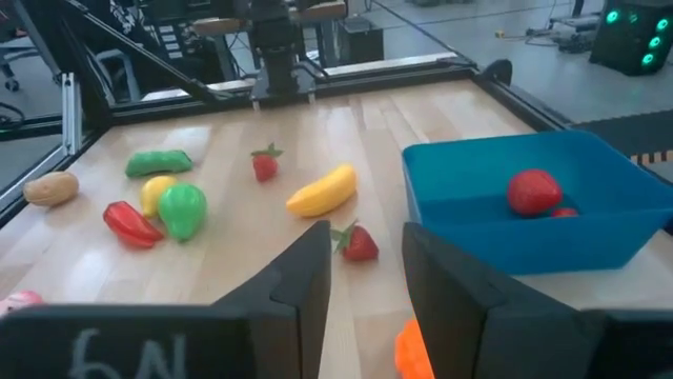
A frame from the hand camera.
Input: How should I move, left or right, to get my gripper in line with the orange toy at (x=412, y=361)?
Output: Going by the photo, right.
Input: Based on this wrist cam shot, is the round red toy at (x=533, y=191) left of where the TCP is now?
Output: no
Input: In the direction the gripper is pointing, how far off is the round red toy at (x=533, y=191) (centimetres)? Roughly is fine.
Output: About 20 centimetres.
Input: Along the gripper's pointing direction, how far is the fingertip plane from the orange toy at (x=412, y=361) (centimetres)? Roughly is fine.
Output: About 6 centimetres along the axis.
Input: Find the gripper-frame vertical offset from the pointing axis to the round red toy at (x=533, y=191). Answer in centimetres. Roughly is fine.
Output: You'd move 6 centimetres down.
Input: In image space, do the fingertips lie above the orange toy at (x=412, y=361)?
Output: Yes.
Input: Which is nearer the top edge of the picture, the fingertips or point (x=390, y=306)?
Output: The fingertips are closer to the top edge than point (x=390, y=306).
